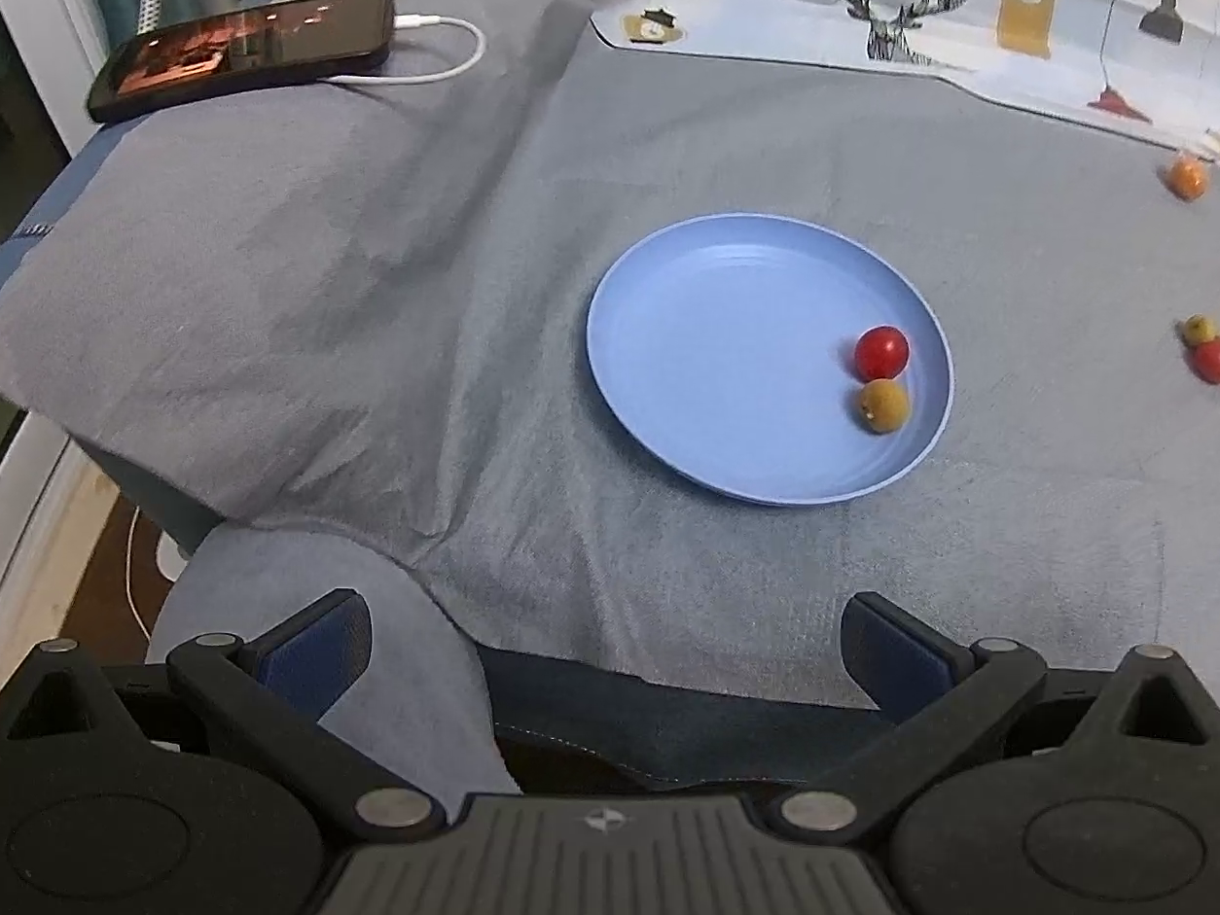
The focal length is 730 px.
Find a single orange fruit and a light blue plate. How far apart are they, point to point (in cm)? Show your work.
Single orange fruit: at (1189, 177), depth ≈ 47.6 cm
Light blue plate: at (710, 357), depth ≈ 38.8 cm
Gap across the image ≈ 51.2 cm
Depth gap = 47.6 − 38.8 = 8.8 cm
Distance = √(gap across the image² + depth gap²) = √(51.2² + 8.8²) = 52.0 cm
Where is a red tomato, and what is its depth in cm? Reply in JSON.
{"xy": [882, 352], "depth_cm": 36.7}
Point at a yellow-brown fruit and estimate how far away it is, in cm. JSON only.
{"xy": [882, 405], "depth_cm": 35.3}
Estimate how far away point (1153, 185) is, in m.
0.50
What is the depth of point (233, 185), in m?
0.26
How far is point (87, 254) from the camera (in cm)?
22.4
